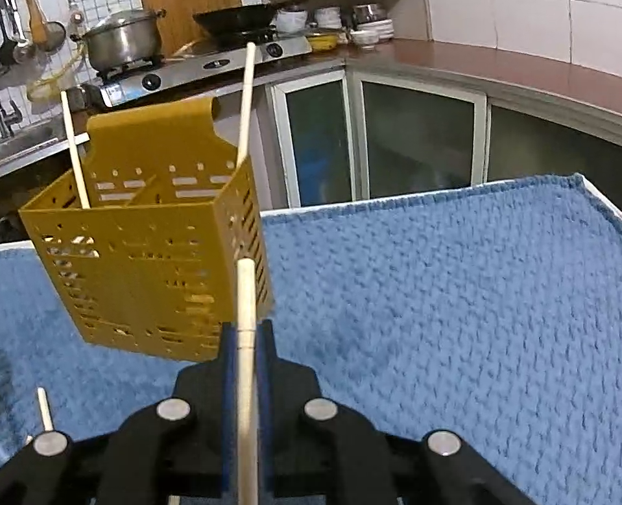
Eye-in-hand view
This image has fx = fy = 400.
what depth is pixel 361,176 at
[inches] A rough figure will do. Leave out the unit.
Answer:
58
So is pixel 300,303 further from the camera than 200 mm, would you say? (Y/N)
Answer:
Y
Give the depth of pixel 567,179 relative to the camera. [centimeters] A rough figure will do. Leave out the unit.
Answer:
42
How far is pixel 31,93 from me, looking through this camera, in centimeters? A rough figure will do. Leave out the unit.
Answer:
109
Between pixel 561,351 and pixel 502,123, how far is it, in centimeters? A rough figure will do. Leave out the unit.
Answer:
84
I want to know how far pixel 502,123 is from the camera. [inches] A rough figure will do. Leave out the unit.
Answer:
36
